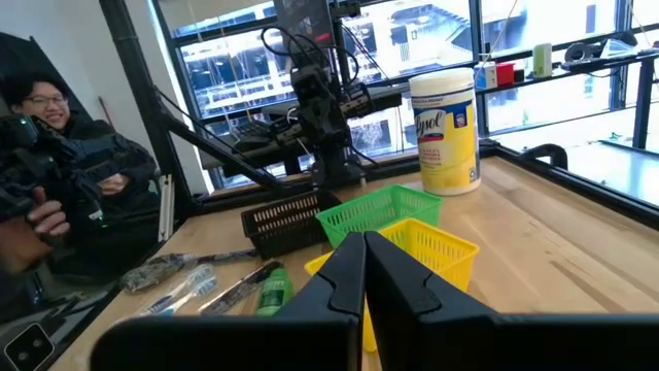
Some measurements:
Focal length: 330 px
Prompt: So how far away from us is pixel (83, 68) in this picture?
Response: About 289.9 cm.

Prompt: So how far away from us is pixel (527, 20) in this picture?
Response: About 327.9 cm.

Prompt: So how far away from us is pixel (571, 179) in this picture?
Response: About 54.1 cm.

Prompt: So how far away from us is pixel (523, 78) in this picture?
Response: About 218.7 cm.

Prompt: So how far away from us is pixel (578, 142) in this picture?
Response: About 305.3 cm.

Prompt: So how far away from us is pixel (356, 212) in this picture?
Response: About 54.3 cm.

